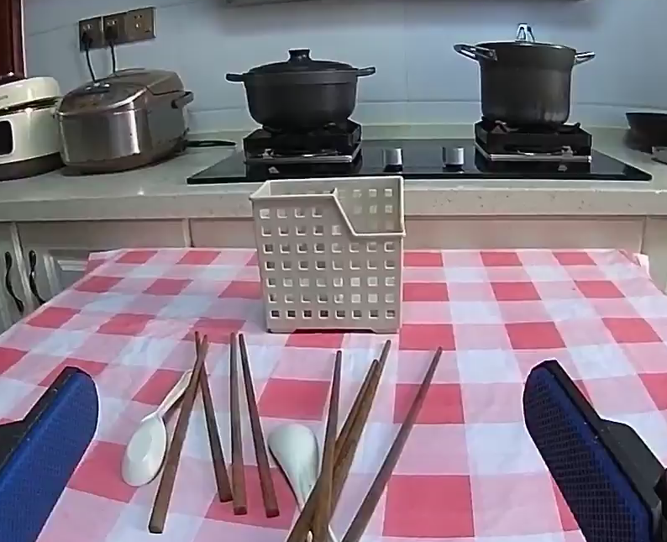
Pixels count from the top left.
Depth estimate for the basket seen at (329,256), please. 50.3 centimetres
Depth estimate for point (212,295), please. 64.2 centimetres
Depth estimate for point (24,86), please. 102.6 centimetres
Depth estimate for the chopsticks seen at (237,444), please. 37.0 centimetres
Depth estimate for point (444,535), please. 28.1 centimetres
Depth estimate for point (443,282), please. 64.9 centimetres
